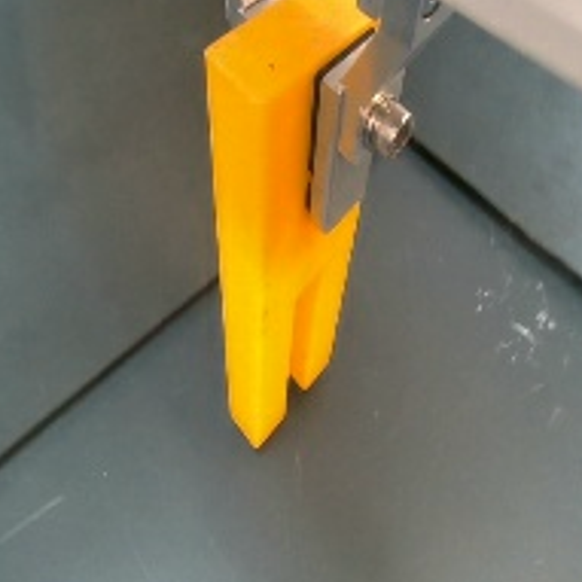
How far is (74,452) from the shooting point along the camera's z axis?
0.232 metres

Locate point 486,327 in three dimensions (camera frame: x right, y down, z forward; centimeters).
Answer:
(10.9, 1.5, 27.3)

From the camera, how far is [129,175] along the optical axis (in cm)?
24.4

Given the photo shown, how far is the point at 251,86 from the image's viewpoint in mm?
106

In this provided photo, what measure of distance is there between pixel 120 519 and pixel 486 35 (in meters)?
0.303

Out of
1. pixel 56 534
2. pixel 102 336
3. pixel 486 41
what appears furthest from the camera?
pixel 486 41

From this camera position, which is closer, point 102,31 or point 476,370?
point 102,31

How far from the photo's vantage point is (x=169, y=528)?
219 mm

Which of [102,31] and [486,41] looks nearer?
[102,31]

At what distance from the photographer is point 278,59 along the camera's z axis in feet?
0.364

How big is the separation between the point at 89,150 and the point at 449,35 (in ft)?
0.779

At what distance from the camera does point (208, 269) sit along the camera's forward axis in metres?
0.270

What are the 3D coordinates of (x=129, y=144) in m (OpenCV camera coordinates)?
(-0.084, -0.057, 0.243)

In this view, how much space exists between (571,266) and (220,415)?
209mm

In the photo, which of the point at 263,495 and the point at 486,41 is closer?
the point at 263,495

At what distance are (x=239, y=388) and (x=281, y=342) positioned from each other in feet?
0.116

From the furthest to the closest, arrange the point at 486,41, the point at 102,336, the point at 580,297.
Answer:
the point at 486,41, the point at 580,297, the point at 102,336

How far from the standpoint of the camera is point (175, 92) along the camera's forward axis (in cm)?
25.3

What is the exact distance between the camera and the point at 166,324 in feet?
0.876

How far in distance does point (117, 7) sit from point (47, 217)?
0.287ft

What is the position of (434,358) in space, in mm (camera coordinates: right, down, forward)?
(77, 27, 263)

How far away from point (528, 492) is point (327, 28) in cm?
19.6

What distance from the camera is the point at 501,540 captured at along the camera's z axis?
22.2cm
